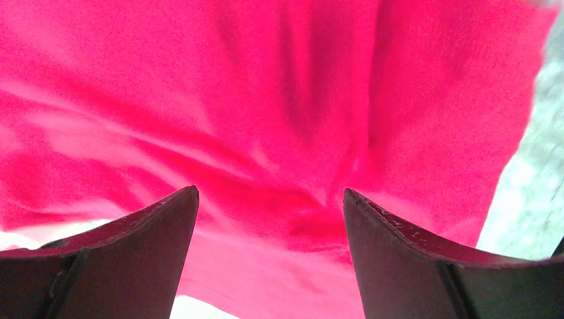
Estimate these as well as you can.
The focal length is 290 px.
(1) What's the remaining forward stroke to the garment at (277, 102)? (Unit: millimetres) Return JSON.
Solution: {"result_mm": 47}
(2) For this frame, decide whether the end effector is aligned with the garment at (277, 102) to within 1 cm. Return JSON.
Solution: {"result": false}
